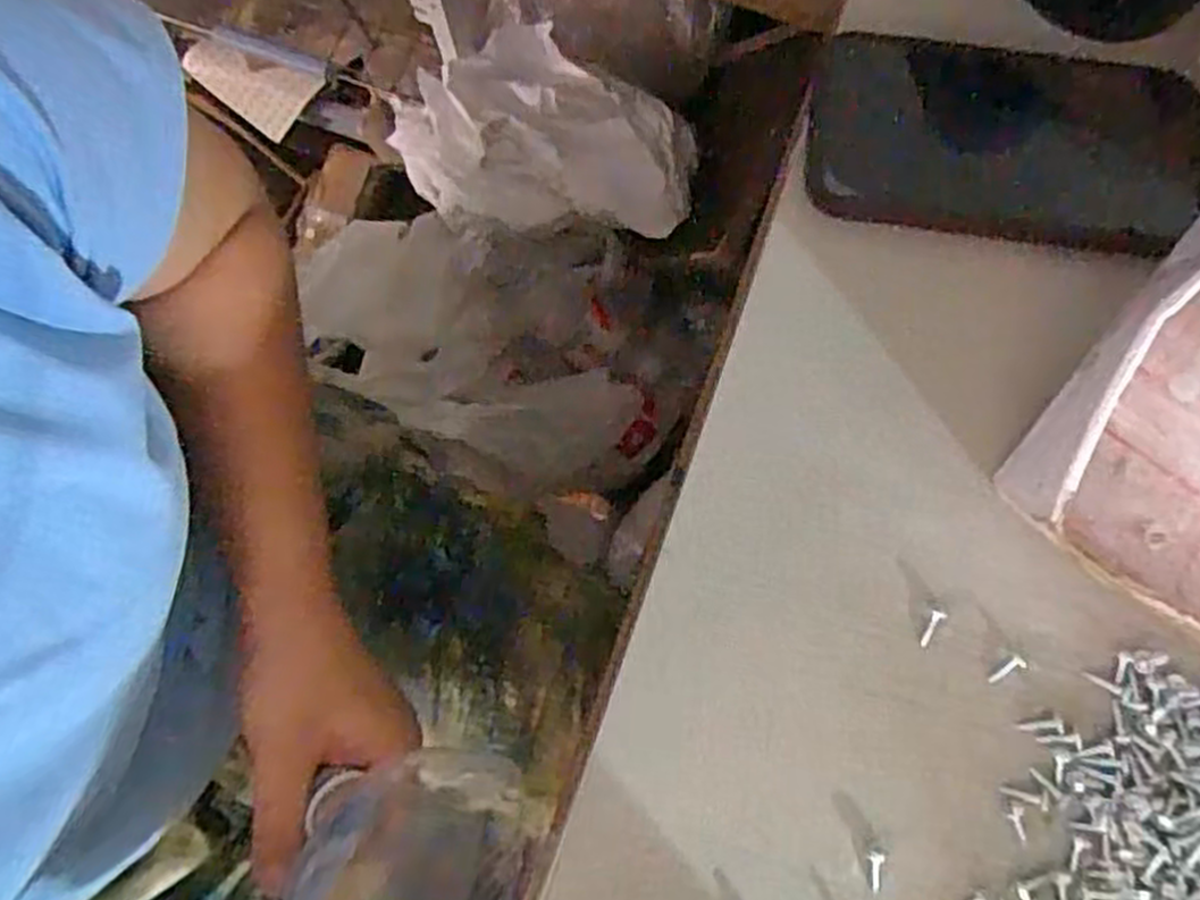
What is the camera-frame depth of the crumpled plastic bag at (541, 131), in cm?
70.9
